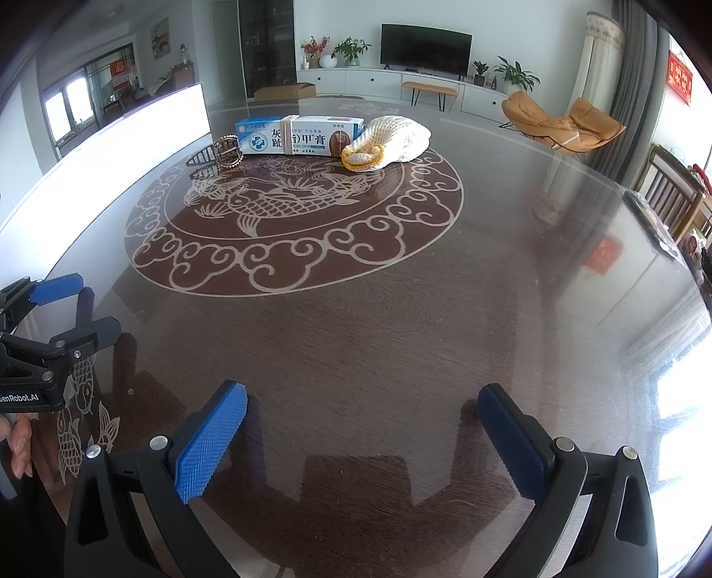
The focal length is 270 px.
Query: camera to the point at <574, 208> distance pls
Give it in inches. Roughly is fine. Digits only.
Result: 9
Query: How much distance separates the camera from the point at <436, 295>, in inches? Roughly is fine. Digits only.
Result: 6
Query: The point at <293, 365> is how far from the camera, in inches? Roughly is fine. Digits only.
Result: 5
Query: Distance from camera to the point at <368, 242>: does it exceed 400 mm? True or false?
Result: false
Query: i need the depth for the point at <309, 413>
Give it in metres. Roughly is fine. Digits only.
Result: 0.11
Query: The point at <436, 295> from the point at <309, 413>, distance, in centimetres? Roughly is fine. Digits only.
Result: 9
